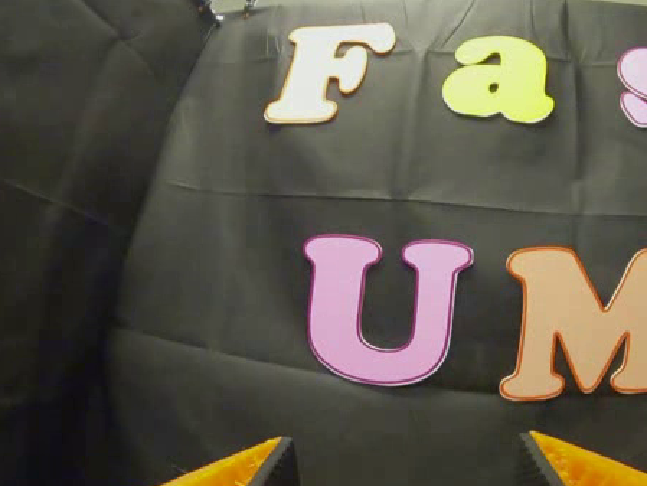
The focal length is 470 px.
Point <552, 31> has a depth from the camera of 81.1 centimeters.
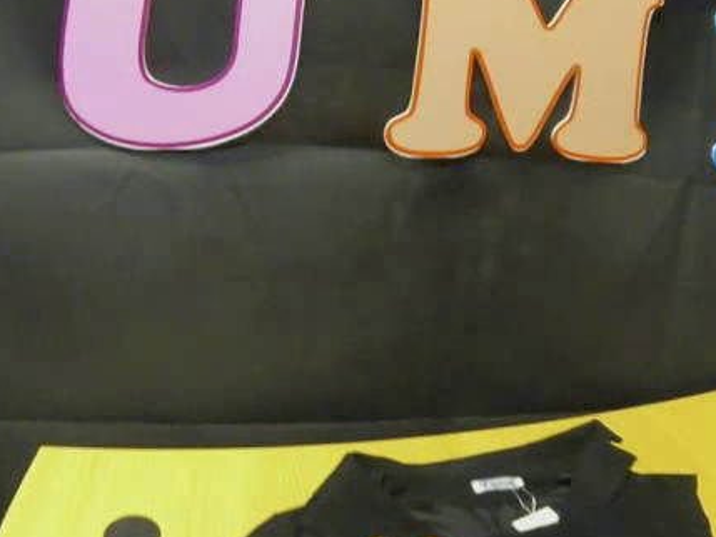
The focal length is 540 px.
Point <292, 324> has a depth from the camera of 59.3 centimeters.
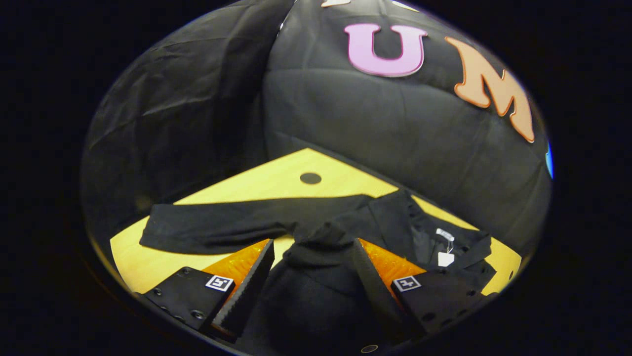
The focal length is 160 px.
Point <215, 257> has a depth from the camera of 18.8 centimeters.
